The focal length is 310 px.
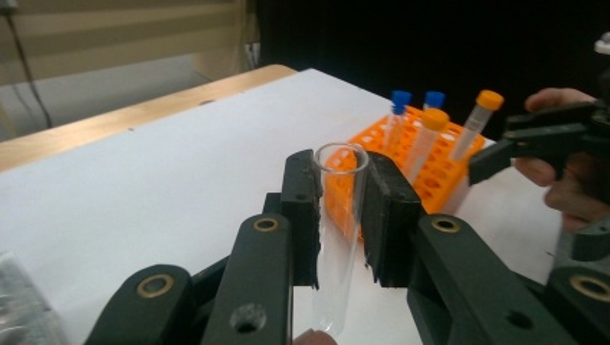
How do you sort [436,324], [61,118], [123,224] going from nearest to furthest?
[436,324], [123,224], [61,118]

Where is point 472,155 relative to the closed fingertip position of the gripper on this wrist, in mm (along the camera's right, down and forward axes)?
(117, -15, 124)

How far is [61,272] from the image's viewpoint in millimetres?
255

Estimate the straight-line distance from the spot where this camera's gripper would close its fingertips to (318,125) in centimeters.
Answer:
38.3

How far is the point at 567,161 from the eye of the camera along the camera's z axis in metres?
0.25

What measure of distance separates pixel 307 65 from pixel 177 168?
50.67 inches

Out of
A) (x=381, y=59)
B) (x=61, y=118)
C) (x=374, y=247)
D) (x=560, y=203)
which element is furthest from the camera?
(x=61, y=118)

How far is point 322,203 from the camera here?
3.79 inches

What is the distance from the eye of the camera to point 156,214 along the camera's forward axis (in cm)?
31.5

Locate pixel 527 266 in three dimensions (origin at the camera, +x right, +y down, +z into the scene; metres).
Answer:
(0.223, 0.094, 0.310)

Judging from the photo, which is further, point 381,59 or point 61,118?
point 61,118

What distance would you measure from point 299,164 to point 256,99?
0.46 metres

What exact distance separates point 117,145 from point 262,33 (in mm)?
1243

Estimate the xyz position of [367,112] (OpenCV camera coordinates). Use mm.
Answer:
(108, -103, 537)

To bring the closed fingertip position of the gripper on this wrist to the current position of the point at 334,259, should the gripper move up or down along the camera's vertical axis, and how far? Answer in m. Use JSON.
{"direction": "down", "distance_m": 0.029}

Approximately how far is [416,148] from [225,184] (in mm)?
211

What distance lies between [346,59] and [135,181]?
1.20 meters

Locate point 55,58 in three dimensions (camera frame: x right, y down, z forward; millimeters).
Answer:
(-1028, -472, 1276)

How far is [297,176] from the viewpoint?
9.3 cm

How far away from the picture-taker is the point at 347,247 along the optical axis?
4.23 inches

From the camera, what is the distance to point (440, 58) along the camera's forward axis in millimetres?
1074

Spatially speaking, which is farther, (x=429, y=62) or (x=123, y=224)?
(x=429, y=62)

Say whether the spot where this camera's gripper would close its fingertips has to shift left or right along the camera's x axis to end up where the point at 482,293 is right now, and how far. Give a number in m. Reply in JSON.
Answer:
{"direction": "right", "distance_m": 0.020}

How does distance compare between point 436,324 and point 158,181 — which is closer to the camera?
point 436,324

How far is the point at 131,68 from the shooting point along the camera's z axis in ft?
7.38

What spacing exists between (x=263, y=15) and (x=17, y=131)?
117.2 cm

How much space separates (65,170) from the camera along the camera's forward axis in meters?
0.35
